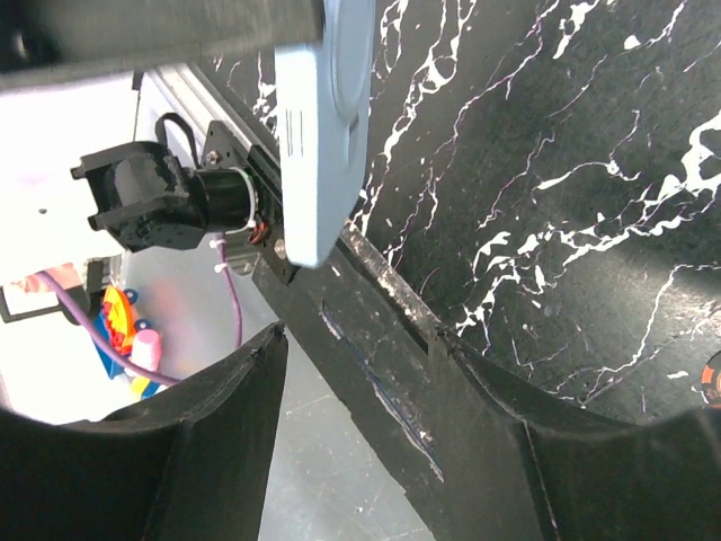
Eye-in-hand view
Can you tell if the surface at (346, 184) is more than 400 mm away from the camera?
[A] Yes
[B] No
B

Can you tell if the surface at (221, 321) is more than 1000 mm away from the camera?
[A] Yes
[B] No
B

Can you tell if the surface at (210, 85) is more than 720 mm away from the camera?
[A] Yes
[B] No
B

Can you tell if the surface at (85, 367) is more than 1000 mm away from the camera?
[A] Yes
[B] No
A

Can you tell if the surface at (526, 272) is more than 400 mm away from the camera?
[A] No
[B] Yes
A

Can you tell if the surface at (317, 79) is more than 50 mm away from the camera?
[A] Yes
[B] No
A

